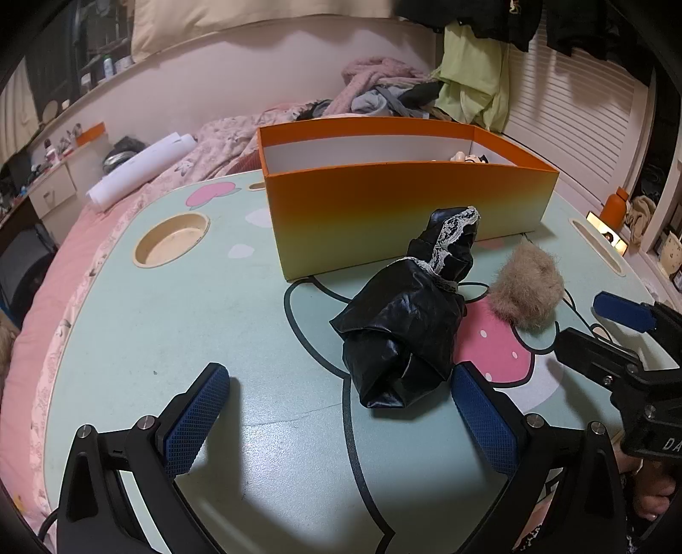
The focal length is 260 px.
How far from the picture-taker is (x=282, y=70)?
0.91 meters

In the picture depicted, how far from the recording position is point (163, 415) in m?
0.07

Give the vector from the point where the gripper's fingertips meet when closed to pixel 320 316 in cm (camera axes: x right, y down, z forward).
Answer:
(-1.1, -2.1, 0.8)

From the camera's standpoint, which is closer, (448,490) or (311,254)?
(448,490)

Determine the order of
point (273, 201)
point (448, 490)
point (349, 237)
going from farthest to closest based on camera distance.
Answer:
point (349, 237), point (273, 201), point (448, 490)

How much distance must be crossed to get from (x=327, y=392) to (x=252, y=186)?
22.5 cm

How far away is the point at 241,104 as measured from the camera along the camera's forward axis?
0.98m

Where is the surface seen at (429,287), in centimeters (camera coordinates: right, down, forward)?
(3.3, -0.1, 9.4)

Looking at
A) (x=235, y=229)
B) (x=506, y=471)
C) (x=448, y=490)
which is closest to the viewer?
(x=506, y=471)

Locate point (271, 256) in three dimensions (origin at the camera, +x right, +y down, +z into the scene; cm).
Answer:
(-4.7, -2.3, 17.1)

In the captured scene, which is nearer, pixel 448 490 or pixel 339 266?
pixel 448 490

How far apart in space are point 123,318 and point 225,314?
0.277 feet

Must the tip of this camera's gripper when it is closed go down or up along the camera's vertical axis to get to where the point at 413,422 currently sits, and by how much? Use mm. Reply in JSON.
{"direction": "down", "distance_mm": 21}

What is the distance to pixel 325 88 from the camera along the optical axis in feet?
3.35

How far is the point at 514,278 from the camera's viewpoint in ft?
0.39

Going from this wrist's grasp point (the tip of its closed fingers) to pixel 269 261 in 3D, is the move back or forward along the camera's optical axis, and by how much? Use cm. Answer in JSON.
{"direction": "forward", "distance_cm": 3.7}

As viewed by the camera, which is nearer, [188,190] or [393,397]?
[393,397]

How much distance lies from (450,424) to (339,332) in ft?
0.21

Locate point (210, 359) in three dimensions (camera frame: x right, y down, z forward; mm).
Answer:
(-67, 35, 120)

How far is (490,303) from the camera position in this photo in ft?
0.46

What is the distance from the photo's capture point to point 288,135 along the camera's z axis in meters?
0.20

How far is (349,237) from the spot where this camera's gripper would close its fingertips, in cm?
6.6

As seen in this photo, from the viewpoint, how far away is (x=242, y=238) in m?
0.19

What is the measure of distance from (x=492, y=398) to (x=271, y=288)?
12.8 centimetres

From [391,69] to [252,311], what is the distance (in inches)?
50.15

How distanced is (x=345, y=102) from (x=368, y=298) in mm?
944

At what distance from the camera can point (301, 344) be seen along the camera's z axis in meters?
0.13
